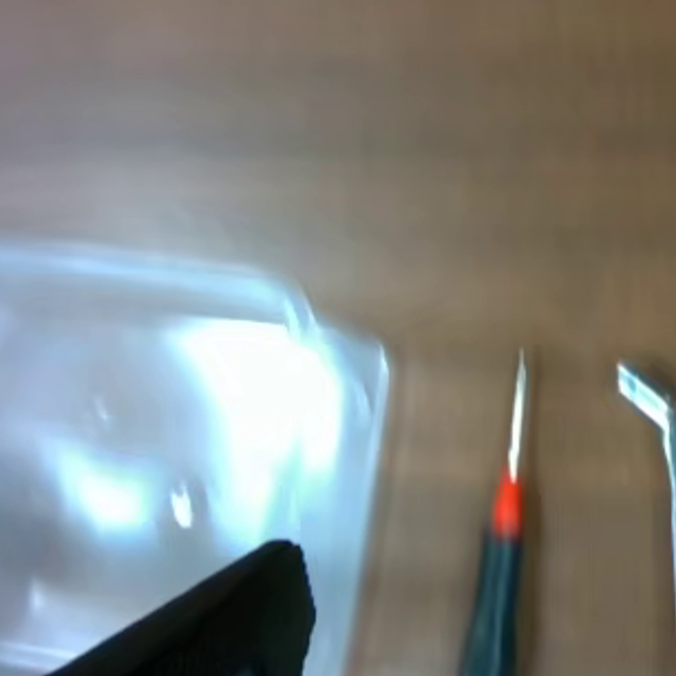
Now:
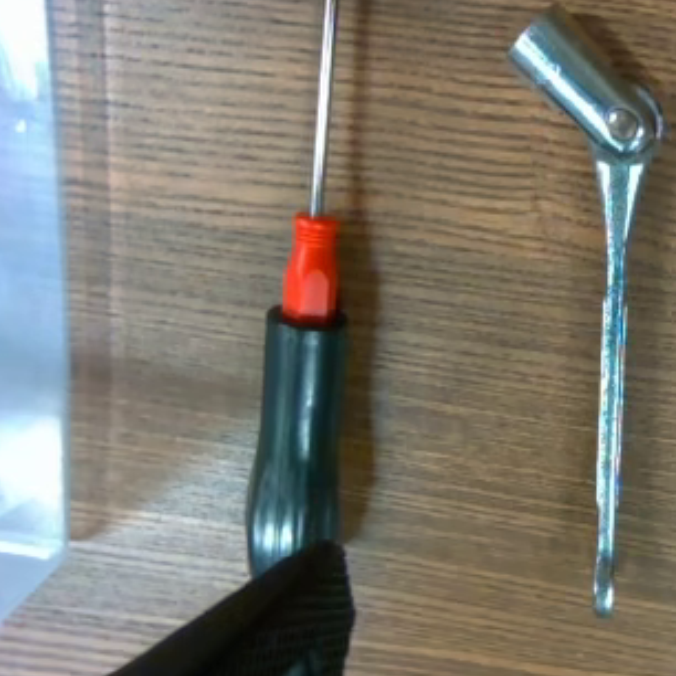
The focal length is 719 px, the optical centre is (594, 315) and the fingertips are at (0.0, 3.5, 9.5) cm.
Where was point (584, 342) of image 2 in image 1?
[663, 547]
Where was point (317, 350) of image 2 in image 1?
[511, 553]
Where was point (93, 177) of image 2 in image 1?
[392, 467]
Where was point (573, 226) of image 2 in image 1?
[651, 478]
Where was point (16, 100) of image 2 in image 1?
[360, 428]
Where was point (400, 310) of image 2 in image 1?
[554, 535]
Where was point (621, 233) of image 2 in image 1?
out of view
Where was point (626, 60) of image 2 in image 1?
[669, 381]
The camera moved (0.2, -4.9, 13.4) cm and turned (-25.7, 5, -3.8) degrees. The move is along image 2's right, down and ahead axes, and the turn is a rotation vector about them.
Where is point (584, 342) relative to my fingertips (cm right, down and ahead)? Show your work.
Same point in image 1: (663, 547)
Lens distortion: small
Corrected for the turn = (663, 547) rotated by (25.7, -5, 3.8) degrees = (593, 218)
Shift in y = 218 - 342 = -124 px
Pixels from centre = 218 - 315 = -97 px
Depth = (focal length × move down - pixels from centre × move ahead) / shift = (719 × (-4.9) - (-97) × 13.4) / (-124) = (-3523.1 - (-1299.8)) / (-124) = -2223.3 / (-124) = 17.9 cm
Right of the camera = (x - centre x) × depth / focal length = (584 - 594) × 17.9 / 719 = -0.2 cm
Down from the camera = (y - centre y) × depth / focal length = (342 - 315) × 17.9 / 719 = 0.7 cm
From the fingertips = (right, down, depth) - fingertips = (-0.2, 0.7, 17.9) - (0.0, 3.5, 9.5) = (-0.2, -2.8, 8.4) cm
Would closing now pinch that exact spot? no
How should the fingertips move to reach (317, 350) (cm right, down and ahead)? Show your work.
Same point in image 1: (511, 553)
Lens distortion: small
Corrected for the turn = (511, 553) rotated by (25.7, -5, 3.8) degrees = (446, 215)
Shift in y = 215 - 350 = -135 px
Pixels from centre = 215 - 315 = -100 px
Depth = (focal length × move down - pixels from centre × move ahead) / shift = (719 × (-4.9) - (-100) × 13.4) / (-135) = (-3523.1 - (-1340)) / (-135) = -2183.1 / (-135) = 16.2 cm
Right of the camera = (x - centre x) × depth / focal length = (317 - 594) × 16.2 / 719 = -6.2 cm
Down from the camera = (y - centre y) × depth / focal length = (350 - 315) × 16.2 / 719 = 0.8 cm
From the fingertips = (right, down, depth) - fingertips = (-6.2, 0.8, 16.2) - (0.0, 3.5, 9.5) = (-6.2, -2.7, 6.7) cm
Would closing now pinch that exact spot? no
